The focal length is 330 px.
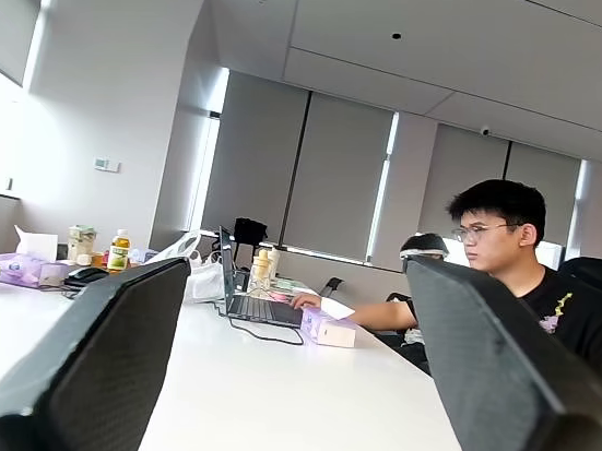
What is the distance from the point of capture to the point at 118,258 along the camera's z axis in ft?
3.65

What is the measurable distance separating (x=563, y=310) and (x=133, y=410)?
0.96 meters

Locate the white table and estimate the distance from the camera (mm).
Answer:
(280,410), 397 mm

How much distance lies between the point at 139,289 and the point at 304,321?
2.570 ft

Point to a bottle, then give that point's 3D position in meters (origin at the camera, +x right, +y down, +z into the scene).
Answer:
[119,251], at (-0.612, 0.090, 1.117)

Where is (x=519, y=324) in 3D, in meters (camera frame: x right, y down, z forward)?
(0.040, 0.018, 0.060)

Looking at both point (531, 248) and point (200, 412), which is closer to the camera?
point (200, 412)

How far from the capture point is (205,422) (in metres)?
0.34

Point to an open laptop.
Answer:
(250, 303)

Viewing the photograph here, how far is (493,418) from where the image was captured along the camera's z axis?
0.06m

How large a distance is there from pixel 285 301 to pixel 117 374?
120.5cm

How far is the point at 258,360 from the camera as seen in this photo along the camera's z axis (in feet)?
1.83

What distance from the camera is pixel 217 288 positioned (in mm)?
924

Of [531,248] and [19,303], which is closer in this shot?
[19,303]

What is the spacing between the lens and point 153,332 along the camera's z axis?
0.08 meters

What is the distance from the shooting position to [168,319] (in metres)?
0.09

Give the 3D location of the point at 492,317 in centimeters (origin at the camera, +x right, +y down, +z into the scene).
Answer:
(3.6, 1.7, 6.2)

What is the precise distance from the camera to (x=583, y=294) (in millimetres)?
771

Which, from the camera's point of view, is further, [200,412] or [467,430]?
[200,412]

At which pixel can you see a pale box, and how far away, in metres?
(327,329), 0.732 metres
